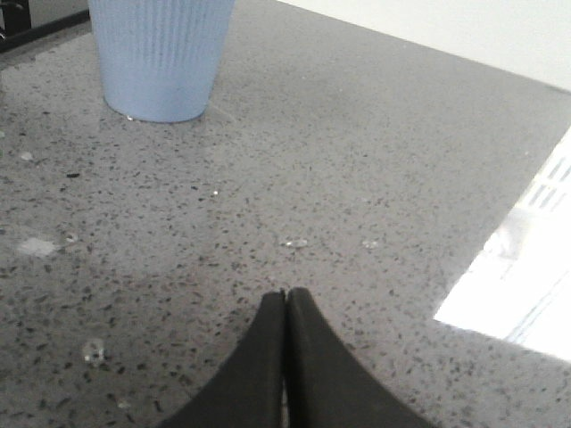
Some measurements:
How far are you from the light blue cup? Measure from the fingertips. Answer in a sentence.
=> The light blue cup is located 0.149 meters from the end effector's fingertips.
